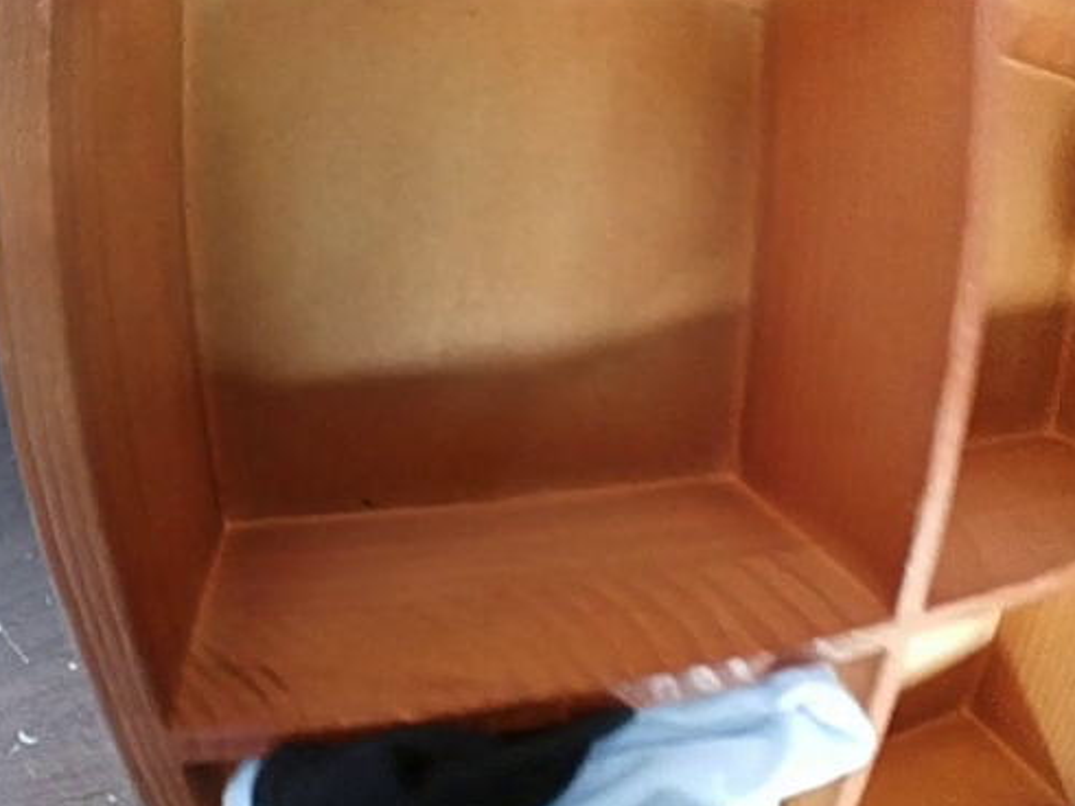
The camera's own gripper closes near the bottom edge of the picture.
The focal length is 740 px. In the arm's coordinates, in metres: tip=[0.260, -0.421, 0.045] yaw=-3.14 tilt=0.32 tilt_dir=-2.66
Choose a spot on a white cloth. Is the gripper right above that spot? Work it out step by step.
White cloth: at (723, 754)
Where the gripper would land: (563, 791)
Gap right in the image: about 0.013 m
Gap up in the image: about 0.022 m
Image right, in the arm's axes = (cos(yaw), sin(yaw)) = (cos(-3.14), sin(-3.14)) = (-1.000, -0.002)
Image up, in the arm's axes = (-sin(yaw), cos(yaw)) = (0.002, -1.000)
Move = gap right * image right + gap up * image up = 0.013 * (-1.000, -0.002) + 0.022 * (0.002, -1.000) = (-0.013, -0.022) m
Goal = tip + move = (0.260, -0.421) + (-0.013, -0.022) = (0.247, -0.443) m
Distance to move = sqrt((-0.013)^2 + (-0.022)^2) = 0.026 m
Lined up (within 0.02 m)? 0.026 >= 0.02, so no
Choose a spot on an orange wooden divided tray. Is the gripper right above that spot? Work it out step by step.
Orange wooden divided tray: at (548, 288)
Where the gripper would land: (563, 791)
Gap right in the image: about 0.007 m, ignoring height (the point only appears left of the landing spot because of the viewpoint)
Gap up in the image: about 0.064 m
Image right, in the arm's axes = (cos(yaw), sin(yaw)) = (cos(-3.14), sin(-3.14)) = (-1.000, -0.002)
Image up, in the arm's axes = (-sin(yaw), cos(yaw)) = (0.002, -1.000)
Move = gap right * image right + gap up * image up = 0.007 * (-1.000, -0.002) + 0.064 * (0.002, -1.000) = (-0.007, -0.064) m
Goal = tip + move = (0.260, -0.421) + (-0.007, -0.064) = (0.253, -0.485) m
Distance to move = sqrt((-0.007)^2 + (-0.064)^2) = 0.064 m
Lined up (within 0.02 m)? 0.064 >= 0.02, so no
